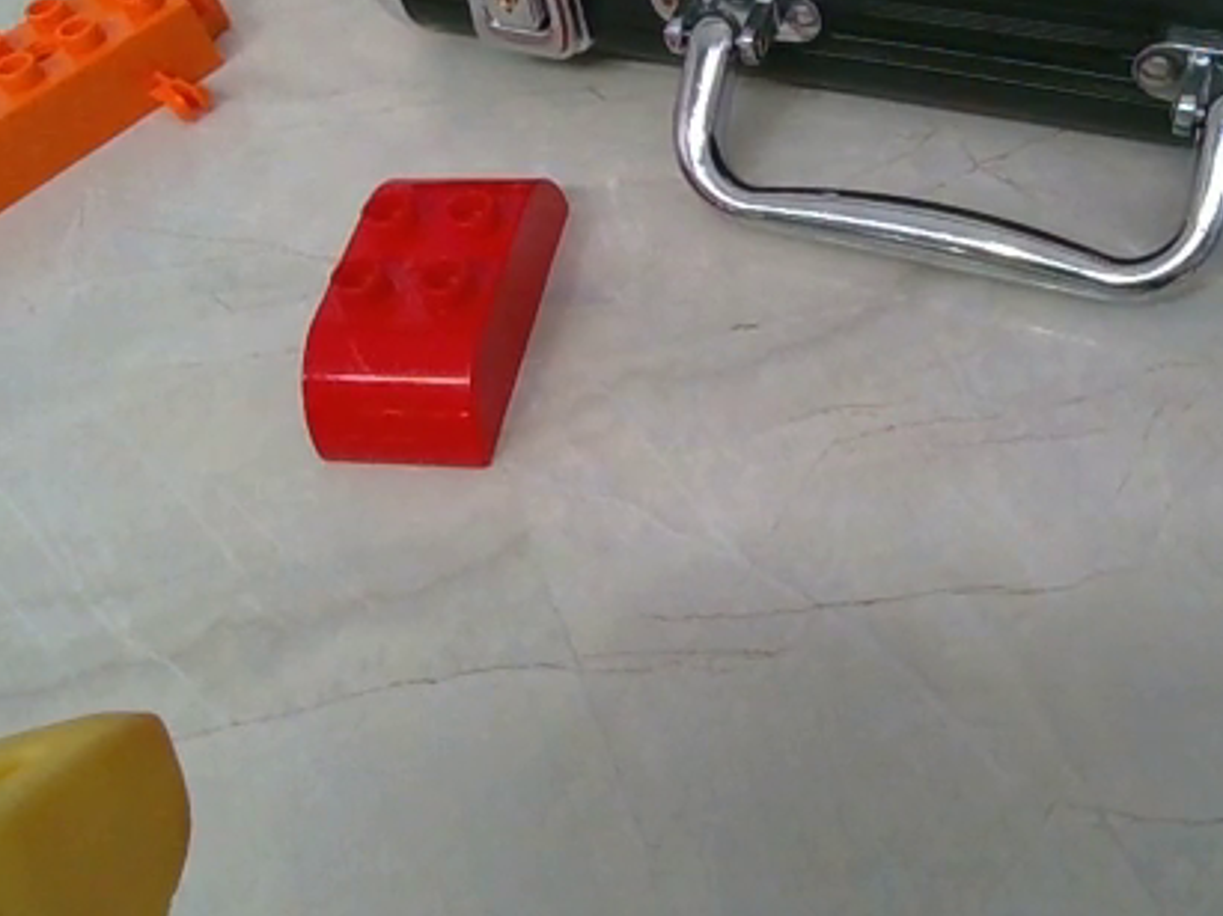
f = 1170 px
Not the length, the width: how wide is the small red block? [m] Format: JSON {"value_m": 0.036}
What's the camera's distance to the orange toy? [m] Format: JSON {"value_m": 0.258}
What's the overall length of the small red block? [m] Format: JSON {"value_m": 0.055}
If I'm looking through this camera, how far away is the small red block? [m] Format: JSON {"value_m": 0.200}
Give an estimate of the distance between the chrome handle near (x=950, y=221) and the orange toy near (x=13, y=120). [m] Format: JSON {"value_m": 0.207}
